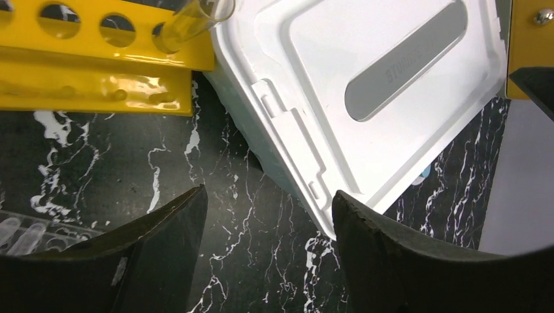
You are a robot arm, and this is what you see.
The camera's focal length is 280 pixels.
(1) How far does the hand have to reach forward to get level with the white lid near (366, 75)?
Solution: about 103 mm
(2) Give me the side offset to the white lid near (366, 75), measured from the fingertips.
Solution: right: 73 mm
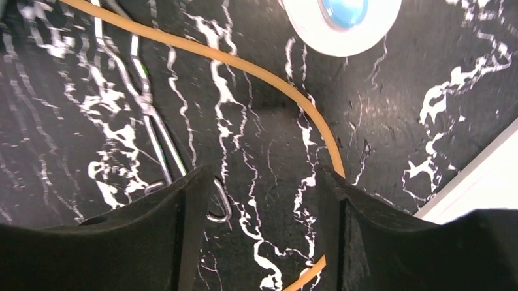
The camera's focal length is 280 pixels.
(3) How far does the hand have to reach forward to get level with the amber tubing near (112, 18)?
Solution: about 107 mm
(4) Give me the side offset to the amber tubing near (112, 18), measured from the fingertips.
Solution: left: 105 mm
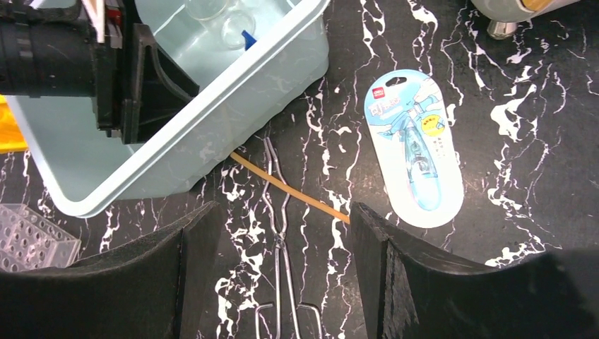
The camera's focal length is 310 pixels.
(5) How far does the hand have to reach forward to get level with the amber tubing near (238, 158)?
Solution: about 166 mm
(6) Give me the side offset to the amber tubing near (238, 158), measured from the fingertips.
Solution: left: 63 mm
